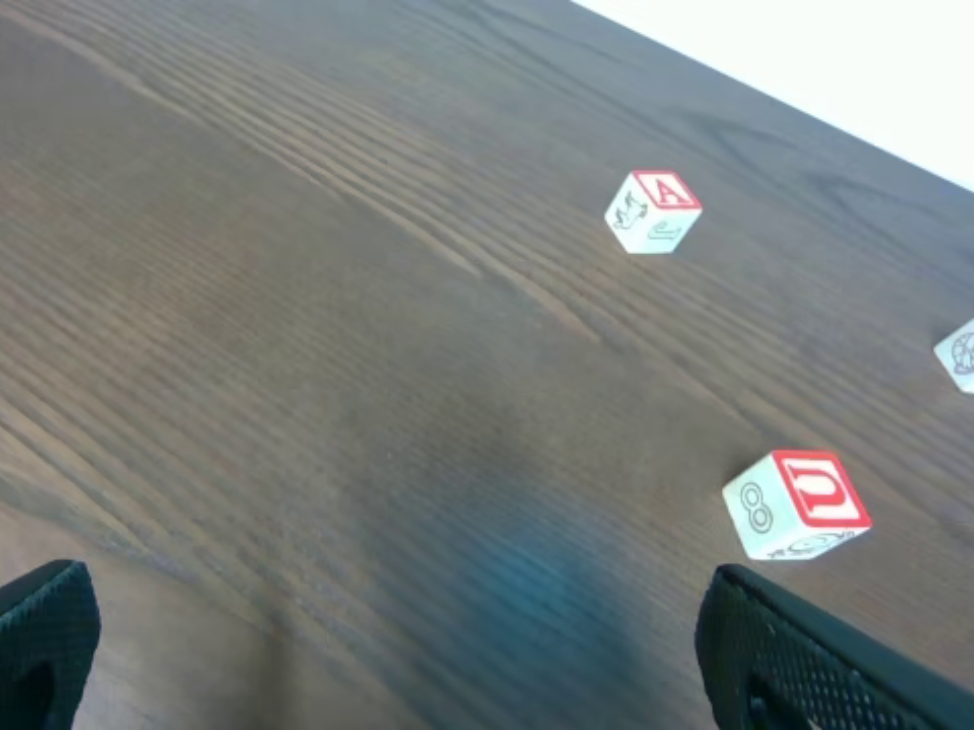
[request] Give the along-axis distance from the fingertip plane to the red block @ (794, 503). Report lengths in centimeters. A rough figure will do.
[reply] 11 centimeters
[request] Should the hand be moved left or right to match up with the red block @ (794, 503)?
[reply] right
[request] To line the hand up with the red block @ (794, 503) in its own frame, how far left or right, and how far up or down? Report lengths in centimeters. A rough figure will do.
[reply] right: 14 centimeters / down: 7 centimeters
